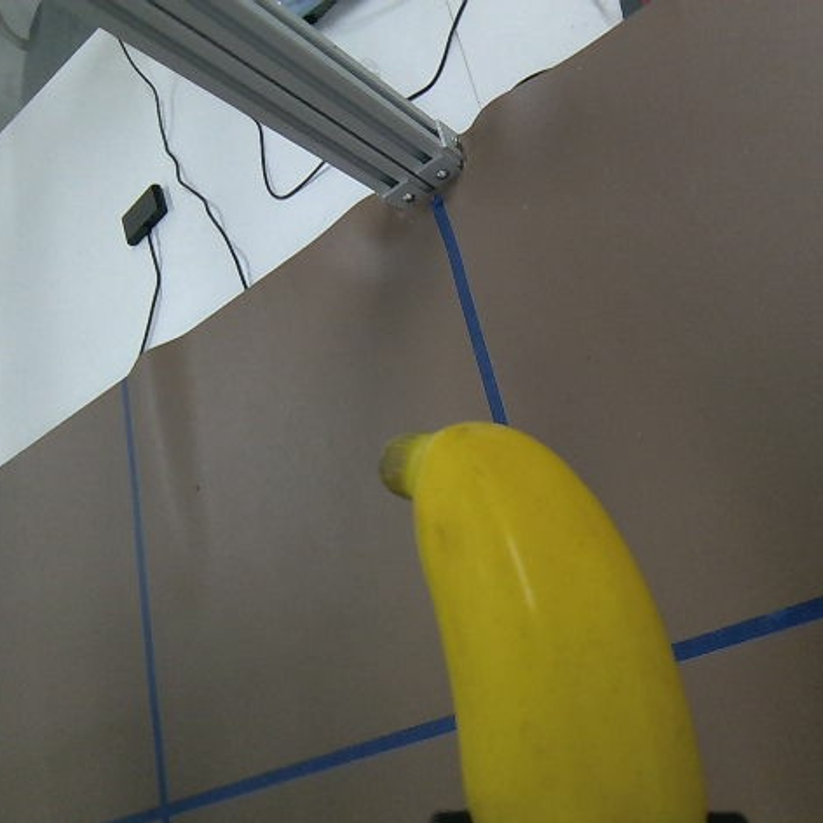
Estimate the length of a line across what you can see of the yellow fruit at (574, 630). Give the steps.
Real size ≈ 3.9 cm
Edges: (448, 663), (654, 610)
Apparent size = √((654 − 448)² + (663 − 610)²) = 213 px
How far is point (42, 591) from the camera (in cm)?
80.6
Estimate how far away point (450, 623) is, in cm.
15.0
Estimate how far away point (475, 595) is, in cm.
14.5
